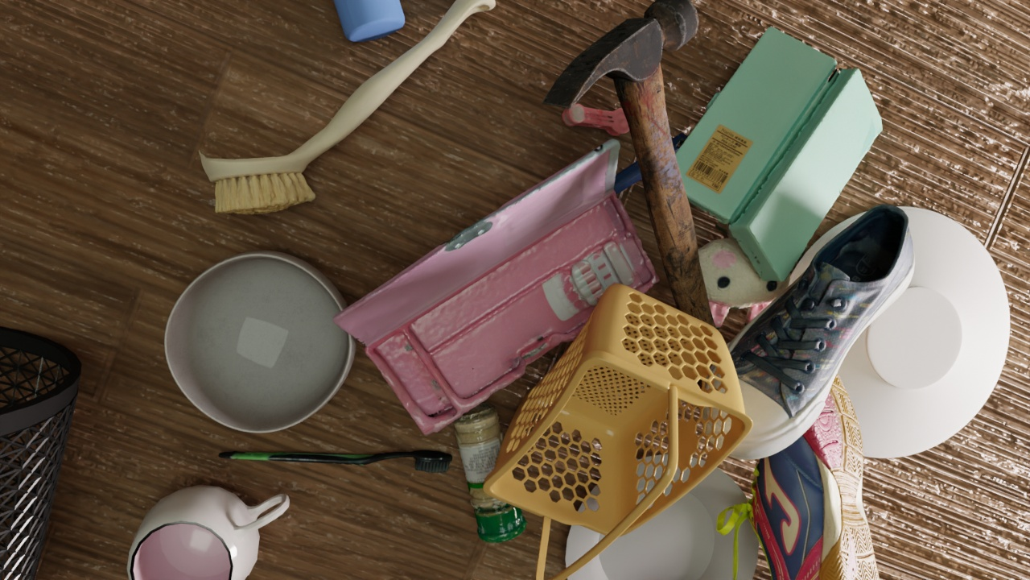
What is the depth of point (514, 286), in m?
0.528
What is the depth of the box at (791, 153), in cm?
59.7
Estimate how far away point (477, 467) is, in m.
0.589
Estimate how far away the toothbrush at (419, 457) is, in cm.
60.7
